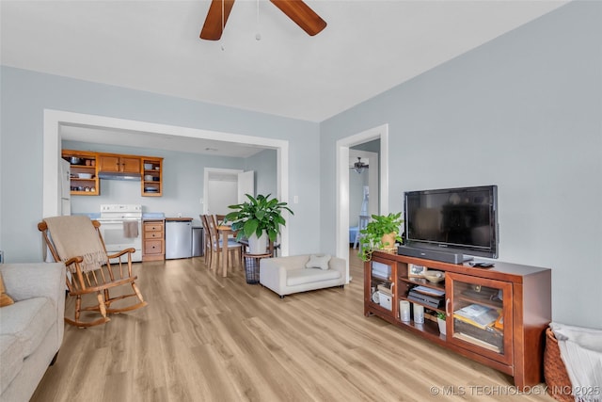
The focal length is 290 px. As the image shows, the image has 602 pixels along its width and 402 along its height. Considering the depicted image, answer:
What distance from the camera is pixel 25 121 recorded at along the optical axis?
295 cm

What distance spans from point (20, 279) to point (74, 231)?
113cm

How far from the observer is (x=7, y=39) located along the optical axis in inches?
96.5

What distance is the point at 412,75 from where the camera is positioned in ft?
10.1

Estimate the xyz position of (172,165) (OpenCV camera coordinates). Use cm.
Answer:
(-297, -83, 669)

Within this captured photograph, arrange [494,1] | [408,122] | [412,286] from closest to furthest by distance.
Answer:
[494,1] → [412,286] → [408,122]

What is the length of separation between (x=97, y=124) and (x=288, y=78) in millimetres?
2210

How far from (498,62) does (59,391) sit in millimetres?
3875

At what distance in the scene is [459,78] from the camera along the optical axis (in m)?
2.68

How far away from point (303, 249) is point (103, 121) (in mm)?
3098

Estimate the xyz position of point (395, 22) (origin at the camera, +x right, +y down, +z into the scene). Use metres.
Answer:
(0.73, -1.37, 2.22)

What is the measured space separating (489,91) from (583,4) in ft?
2.32

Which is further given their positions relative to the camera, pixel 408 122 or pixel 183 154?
pixel 183 154

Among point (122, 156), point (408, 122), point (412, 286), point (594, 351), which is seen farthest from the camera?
point (122, 156)

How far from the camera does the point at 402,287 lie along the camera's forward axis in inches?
102

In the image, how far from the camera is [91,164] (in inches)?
228

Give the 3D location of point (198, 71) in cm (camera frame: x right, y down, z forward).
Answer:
(-106, -135, 301)

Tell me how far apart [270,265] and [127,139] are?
4.10 metres

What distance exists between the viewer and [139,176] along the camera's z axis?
6.10m

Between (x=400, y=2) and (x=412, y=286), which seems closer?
(x=400, y=2)

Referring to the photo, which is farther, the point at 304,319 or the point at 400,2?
the point at 304,319

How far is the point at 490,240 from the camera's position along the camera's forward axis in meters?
2.01

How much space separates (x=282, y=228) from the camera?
4.47m
